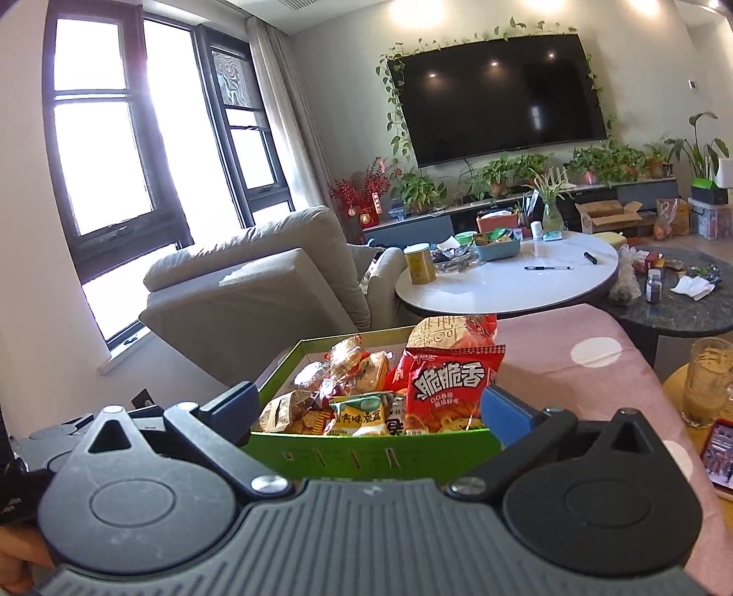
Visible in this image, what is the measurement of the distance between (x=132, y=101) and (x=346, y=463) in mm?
1674

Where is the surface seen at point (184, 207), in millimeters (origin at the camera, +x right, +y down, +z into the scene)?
(-911, -478, 1448)

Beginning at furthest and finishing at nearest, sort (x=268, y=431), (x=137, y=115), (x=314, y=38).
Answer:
(x=314, y=38) > (x=137, y=115) > (x=268, y=431)

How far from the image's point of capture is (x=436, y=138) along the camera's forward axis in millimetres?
2213

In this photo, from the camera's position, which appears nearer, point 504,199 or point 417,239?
point 504,199

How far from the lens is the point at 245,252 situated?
0.701 metres

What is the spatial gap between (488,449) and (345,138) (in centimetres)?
256.7

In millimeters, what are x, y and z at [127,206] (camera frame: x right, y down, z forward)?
(-1005, -408, 1104)

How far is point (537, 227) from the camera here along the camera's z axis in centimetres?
110.7

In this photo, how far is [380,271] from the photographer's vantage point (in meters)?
1.005

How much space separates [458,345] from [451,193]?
227.1 cm

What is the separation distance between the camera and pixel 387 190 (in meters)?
2.369

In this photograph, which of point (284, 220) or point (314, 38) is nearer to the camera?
point (284, 220)

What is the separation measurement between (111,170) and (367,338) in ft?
4.369

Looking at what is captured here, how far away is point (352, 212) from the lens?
2.415m

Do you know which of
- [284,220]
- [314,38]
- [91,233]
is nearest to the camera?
[284,220]

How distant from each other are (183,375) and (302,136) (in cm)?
187.5

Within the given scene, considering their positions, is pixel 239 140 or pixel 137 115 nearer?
pixel 137 115

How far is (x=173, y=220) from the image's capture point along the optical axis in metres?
1.309

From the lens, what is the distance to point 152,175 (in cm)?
120.4

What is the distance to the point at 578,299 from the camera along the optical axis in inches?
26.74

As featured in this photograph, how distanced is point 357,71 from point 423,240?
1.409 meters

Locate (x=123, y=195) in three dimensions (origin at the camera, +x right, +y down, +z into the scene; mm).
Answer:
(-1016, -452, 1080)
